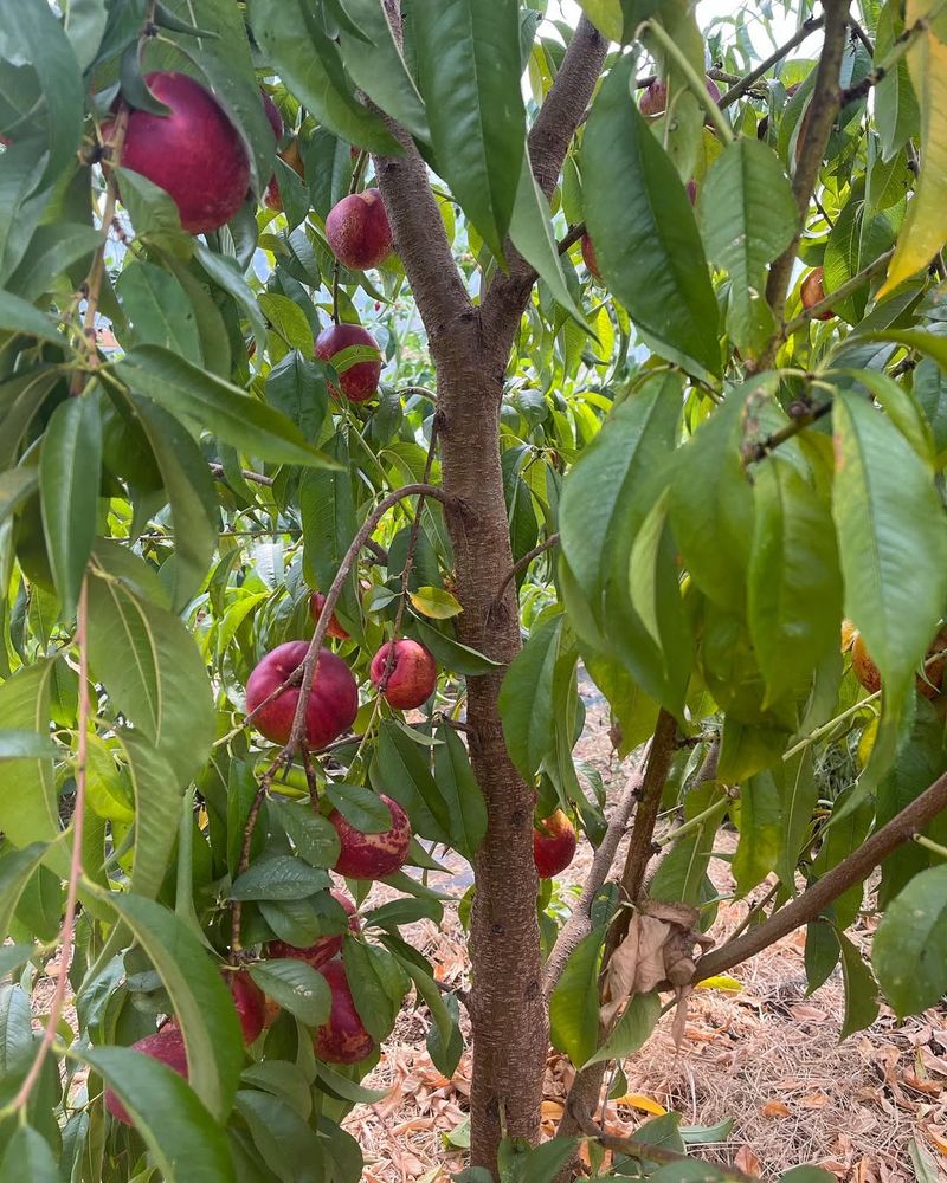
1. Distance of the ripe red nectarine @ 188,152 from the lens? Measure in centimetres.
About 56.4 cm.
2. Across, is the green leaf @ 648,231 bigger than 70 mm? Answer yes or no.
No.
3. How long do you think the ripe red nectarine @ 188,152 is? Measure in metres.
About 0.072 m.
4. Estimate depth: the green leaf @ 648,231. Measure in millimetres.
About 520 mm.
